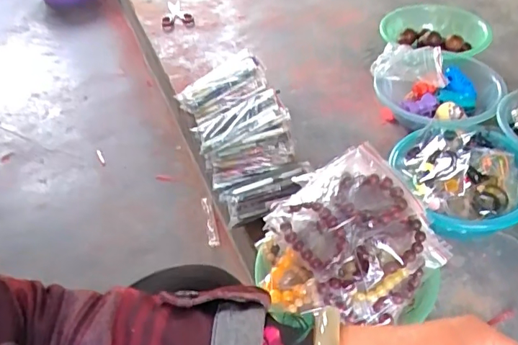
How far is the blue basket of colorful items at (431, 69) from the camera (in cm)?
93.0
